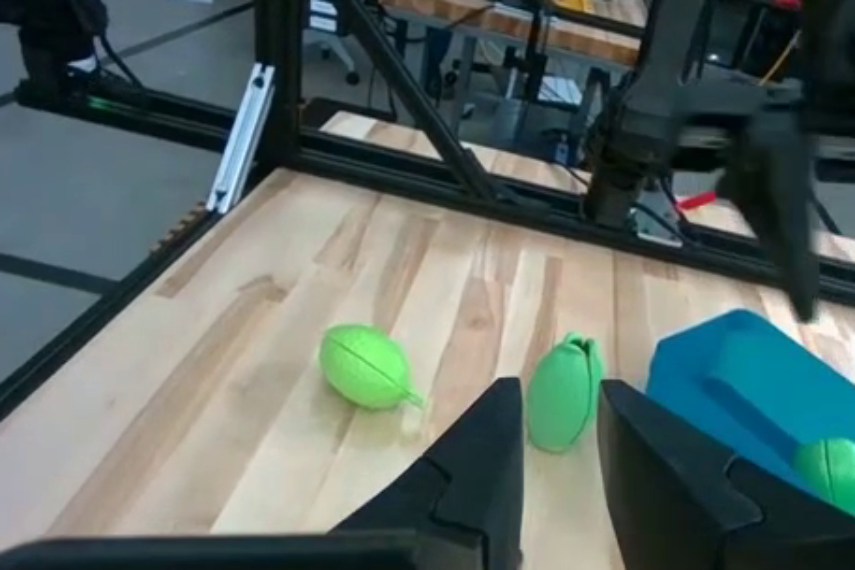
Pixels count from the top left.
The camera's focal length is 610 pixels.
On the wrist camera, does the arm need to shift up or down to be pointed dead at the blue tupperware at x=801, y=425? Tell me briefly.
Looks like down.

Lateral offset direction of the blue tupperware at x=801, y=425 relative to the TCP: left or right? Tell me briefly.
That's right.

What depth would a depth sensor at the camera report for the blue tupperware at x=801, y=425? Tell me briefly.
Around 47.5 cm.

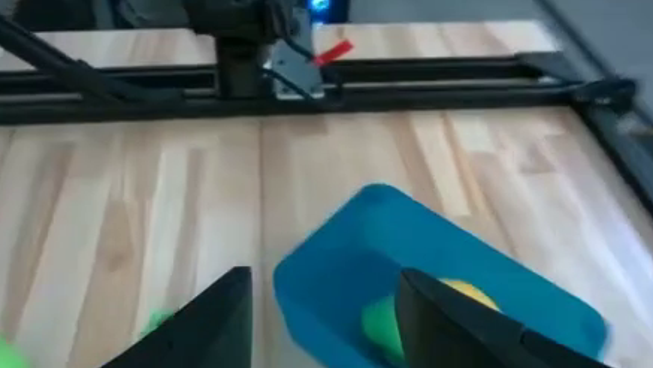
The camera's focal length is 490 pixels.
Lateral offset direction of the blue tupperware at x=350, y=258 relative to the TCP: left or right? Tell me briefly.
That's right.

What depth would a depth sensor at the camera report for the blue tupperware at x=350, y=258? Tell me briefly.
Around 40.2 cm.

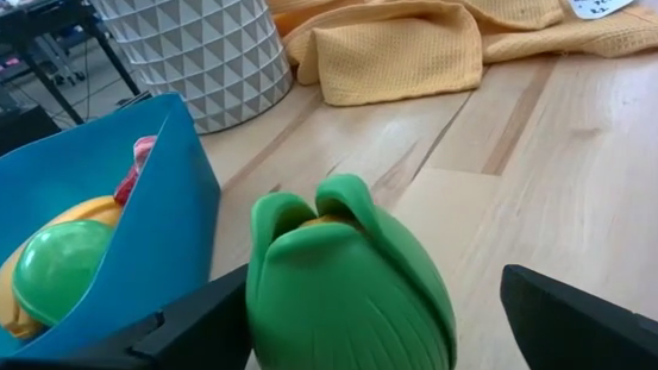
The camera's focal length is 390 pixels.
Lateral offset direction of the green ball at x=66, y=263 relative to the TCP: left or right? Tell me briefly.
That's left.

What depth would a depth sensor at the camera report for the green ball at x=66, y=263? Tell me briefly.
Around 16.9 cm.

